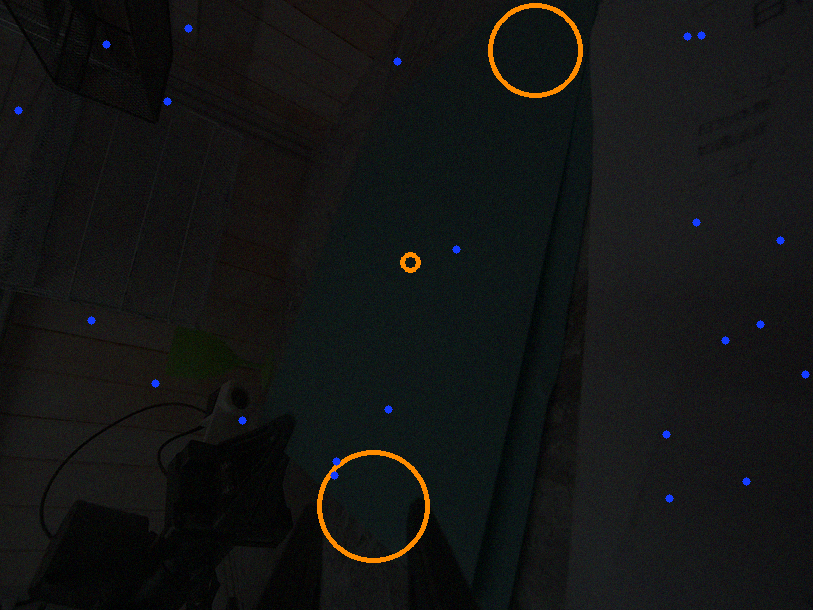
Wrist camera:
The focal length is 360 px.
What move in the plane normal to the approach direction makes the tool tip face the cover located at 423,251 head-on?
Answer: 0.046 meters right; 0.018 meters up
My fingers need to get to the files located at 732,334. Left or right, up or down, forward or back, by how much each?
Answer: 0.106 meters right; 0.038 meters up; 0.024 meters forward
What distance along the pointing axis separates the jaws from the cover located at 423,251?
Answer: approx. 0.164 meters
